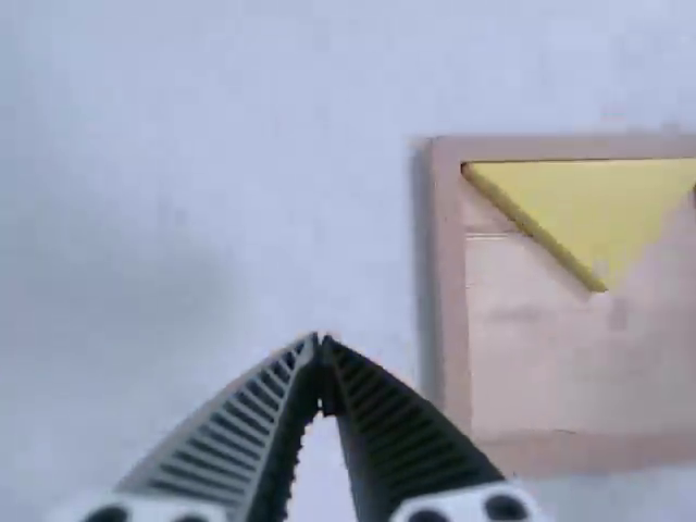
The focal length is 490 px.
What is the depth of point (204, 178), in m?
0.170
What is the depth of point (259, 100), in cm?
17.2
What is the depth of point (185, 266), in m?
0.168
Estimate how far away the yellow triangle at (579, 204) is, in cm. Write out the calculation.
Real span ≈ 4.1 cm
Edge pixels: (579, 160), (580, 280)
Span in pixels = sqrt((580 - 579)^2 + (280 - 160)^2) = 120 px
Distance = focal length * real span / span in pixels = 490 * 4.1 / 120 = 16.7 cm
